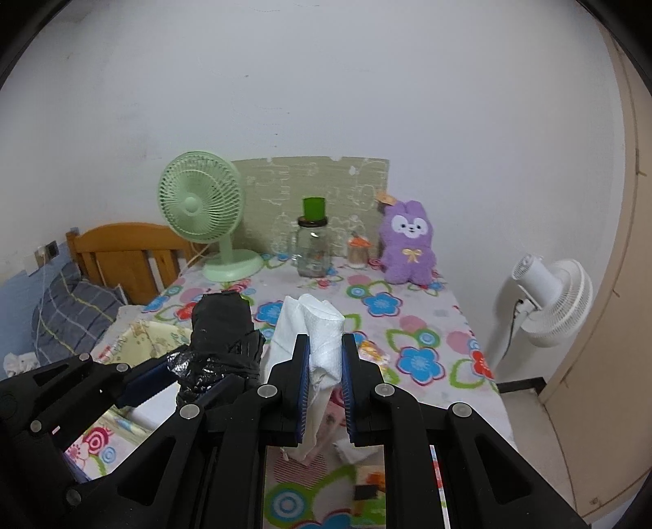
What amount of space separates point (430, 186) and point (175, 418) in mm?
701

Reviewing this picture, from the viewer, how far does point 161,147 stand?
60.8cm

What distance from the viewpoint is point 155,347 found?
0.306 m

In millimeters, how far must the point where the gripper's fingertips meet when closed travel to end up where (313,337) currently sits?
12

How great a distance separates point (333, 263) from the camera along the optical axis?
2.236 ft

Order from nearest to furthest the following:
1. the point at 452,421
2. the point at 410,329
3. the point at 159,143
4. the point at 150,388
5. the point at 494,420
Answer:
the point at 452,421 < the point at 150,388 < the point at 494,420 < the point at 410,329 < the point at 159,143

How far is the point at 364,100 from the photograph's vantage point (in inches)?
20.29

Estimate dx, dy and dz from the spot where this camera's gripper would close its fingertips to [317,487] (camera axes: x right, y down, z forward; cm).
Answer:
(-0.8, 18.5, 6.9)

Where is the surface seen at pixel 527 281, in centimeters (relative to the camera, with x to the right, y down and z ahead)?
(55.4, 0.8, 51.5)

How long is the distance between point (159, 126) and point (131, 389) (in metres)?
0.856

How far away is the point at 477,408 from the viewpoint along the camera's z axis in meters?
0.269

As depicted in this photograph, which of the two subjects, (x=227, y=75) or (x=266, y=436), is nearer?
(x=266, y=436)

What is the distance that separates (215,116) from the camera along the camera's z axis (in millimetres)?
563

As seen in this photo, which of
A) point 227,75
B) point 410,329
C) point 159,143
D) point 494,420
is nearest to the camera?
point 494,420

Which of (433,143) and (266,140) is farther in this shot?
(266,140)

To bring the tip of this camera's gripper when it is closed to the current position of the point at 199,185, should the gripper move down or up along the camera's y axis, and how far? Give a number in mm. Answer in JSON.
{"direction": "up", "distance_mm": 226}

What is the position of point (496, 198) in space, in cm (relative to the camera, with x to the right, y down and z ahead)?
(50.4, -23.4, 58.1)

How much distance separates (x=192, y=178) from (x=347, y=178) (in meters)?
0.387

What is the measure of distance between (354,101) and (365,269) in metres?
0.447

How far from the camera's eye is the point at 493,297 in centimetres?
72.6

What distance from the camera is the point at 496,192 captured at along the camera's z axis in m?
0.571

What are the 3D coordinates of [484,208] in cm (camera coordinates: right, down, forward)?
(46.8, -20.3, 60.1)

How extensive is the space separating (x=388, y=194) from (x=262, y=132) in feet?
1.257

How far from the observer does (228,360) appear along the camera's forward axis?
0.409 feet

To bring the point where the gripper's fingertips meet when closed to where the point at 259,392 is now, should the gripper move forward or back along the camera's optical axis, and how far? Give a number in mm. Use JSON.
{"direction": "back", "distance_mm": 50}

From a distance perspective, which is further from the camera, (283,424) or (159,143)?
(159,143)

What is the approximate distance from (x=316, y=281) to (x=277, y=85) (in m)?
0.538
